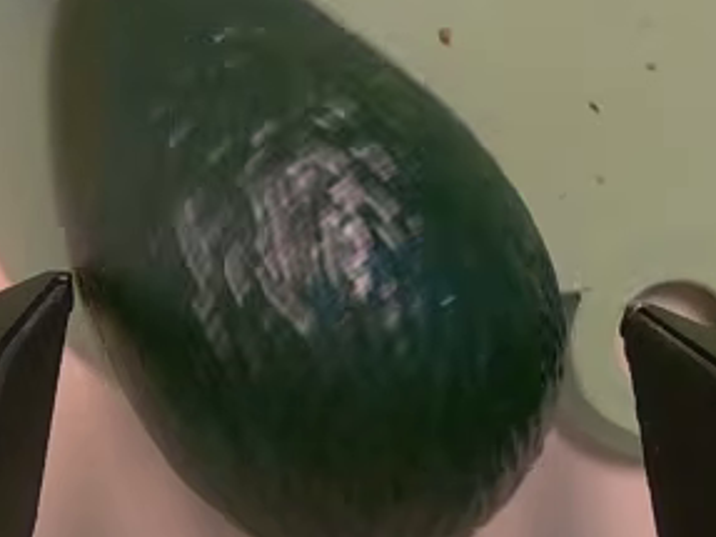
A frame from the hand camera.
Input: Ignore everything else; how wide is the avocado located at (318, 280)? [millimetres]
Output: 52 millimetres
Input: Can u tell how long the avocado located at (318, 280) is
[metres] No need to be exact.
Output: 0.08 metres
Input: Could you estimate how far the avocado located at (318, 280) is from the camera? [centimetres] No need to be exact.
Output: 10 centimetres
